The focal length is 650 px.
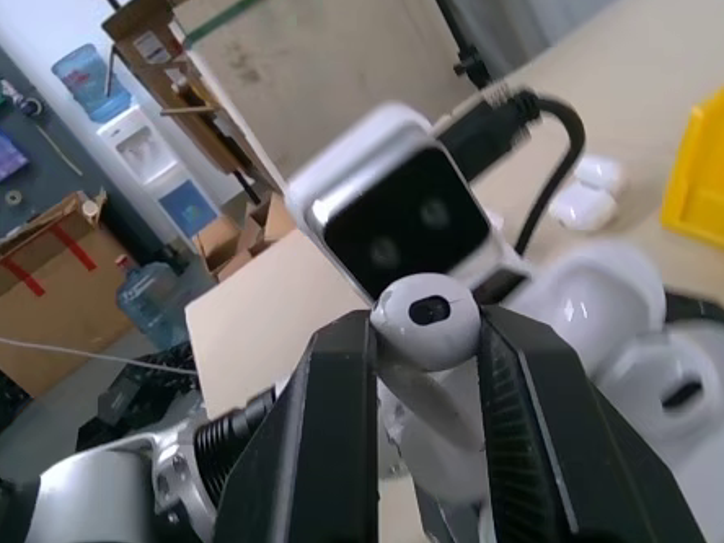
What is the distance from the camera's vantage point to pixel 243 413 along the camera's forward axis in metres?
0.286

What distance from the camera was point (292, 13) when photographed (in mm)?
1054

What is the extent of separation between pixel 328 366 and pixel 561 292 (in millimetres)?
86

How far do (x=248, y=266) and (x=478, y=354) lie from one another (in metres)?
0.678

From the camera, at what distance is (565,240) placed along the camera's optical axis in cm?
44.3

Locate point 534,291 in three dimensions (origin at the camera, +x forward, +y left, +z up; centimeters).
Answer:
(15.5, -4.2, -0.5)

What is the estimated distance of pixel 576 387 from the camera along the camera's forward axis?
7.1 centimetres

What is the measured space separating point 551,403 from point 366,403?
0.066 feet

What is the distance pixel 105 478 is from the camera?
0.281 m

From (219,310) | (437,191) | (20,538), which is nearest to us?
(437,191)

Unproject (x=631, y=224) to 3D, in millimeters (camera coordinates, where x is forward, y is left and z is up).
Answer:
(412, -177, 31)

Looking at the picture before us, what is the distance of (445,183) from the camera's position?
7.00 inches

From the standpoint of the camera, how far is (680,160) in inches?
13.43

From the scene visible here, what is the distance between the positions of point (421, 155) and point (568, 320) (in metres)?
0.063

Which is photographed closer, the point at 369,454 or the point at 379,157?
the point at 369,454

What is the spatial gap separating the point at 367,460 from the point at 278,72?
1.077 meters

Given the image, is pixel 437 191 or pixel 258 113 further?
pixel 258 113

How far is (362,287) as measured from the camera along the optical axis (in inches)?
7.12

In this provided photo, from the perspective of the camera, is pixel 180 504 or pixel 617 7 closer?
pixel 180 504

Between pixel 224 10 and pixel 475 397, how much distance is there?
1037mm

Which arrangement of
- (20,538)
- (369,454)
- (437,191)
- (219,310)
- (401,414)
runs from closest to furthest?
1. (369,454)
2. (401,414)
3. (437,191)
4. (20,538)
5. (219,310)

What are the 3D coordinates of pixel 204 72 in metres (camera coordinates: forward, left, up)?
(1.047, 0.251, 0.320)

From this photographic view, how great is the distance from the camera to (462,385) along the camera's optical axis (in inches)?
4.17
